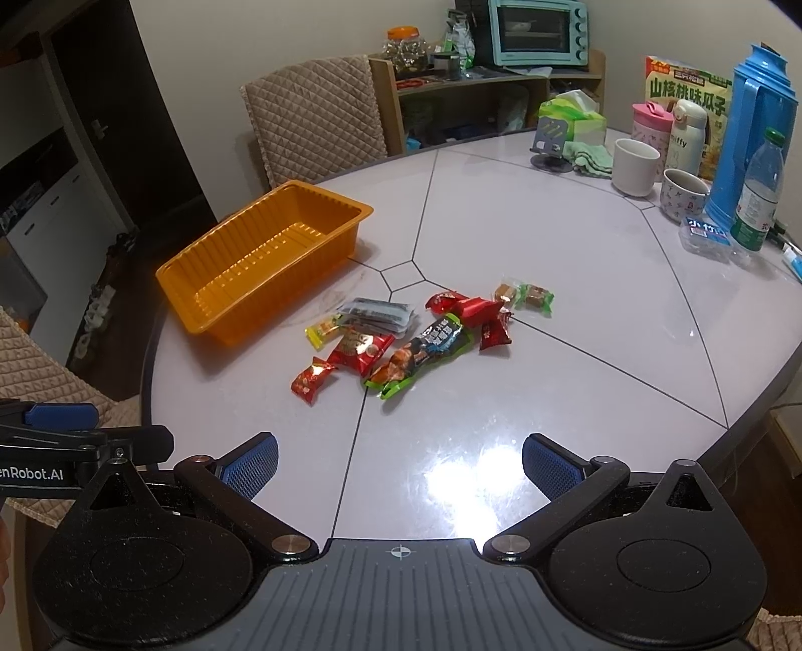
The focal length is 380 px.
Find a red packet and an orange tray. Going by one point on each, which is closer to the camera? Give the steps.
Red packet: at (307, 383), depth ~ 36.6 cm
Orange tray: at (257, 261), depth ~ 54.8 cm
Compare the depths: 36.6 < 54.8
Answer: red packet
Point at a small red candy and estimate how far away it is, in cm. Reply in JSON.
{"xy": [441, 304], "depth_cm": 40.7}
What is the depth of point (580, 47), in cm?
100.2
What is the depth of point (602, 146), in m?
0.615
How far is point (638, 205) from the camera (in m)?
0.517
